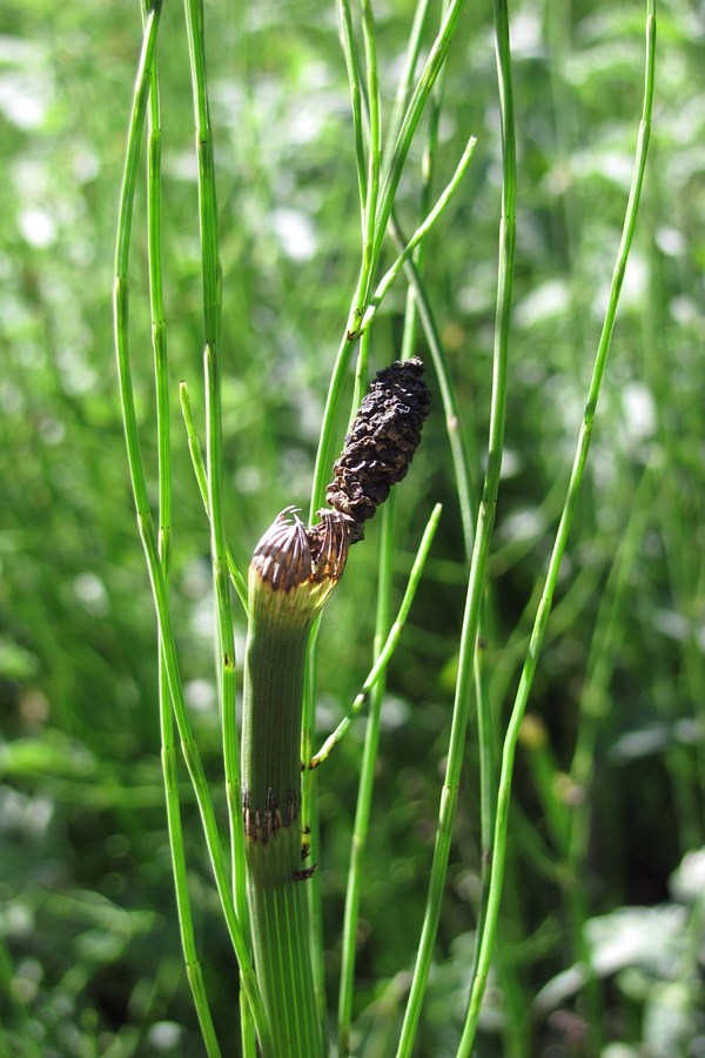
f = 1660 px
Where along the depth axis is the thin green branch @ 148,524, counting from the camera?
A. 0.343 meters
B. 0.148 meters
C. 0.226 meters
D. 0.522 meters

C

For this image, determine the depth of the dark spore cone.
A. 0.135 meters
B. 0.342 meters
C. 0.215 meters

C

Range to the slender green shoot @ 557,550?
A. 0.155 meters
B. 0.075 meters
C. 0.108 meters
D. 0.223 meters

D

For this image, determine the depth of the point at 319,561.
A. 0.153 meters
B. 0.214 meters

B

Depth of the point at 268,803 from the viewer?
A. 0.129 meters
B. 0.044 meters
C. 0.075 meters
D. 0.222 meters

D

